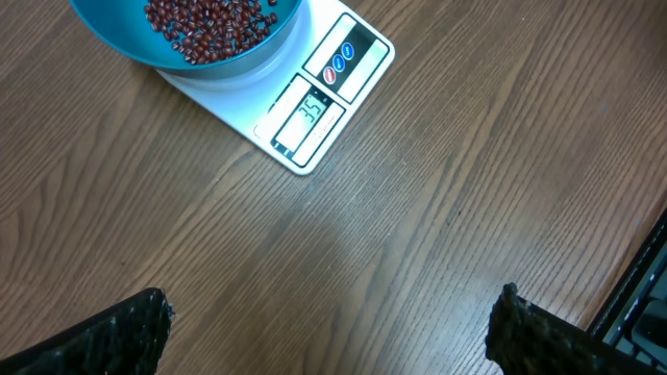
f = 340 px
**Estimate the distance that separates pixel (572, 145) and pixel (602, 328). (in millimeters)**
179 millimetres

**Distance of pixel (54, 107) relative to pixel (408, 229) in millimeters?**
344 millimetres

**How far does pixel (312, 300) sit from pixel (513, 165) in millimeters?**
234 millimetres

